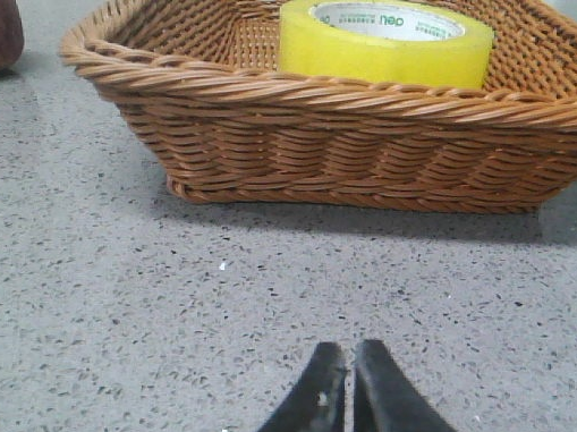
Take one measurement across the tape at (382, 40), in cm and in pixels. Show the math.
Physical span ≈ 10.3 cm
Edge pixels: (280, 33), (491, 48)
Apparent span = √((491 - 280)² + (48 - 33)²) = 212 px
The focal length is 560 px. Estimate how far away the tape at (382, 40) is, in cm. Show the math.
Distance from the camera = focal length × physical span / apparent span = 560 × 10.3 / 212 = 27.2 cm
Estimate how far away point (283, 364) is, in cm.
17.6
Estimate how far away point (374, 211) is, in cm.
25.7
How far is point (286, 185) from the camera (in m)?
0.24
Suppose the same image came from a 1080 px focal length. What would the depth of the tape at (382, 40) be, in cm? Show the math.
Distance from the camera = focal length × physical span / apparent span = 1080 × 10.3 / 212 = 52.5 cm
